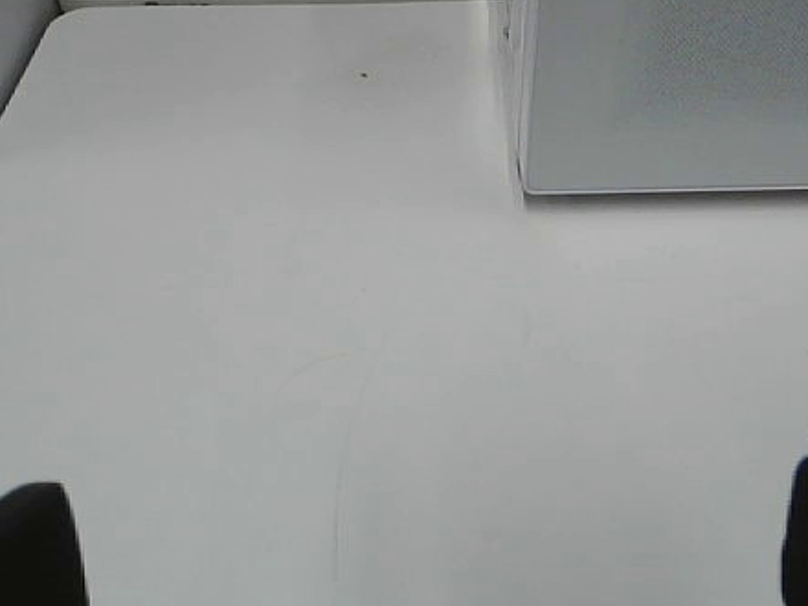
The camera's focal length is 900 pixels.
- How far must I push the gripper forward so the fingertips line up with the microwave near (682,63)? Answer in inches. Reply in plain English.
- In the gripper's forward direction, the gap from the tips to the microwave near (682,63) measures 15.2 inches.
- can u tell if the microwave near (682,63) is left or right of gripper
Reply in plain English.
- Measured against the claw, the microwave near (682,63) lies right.
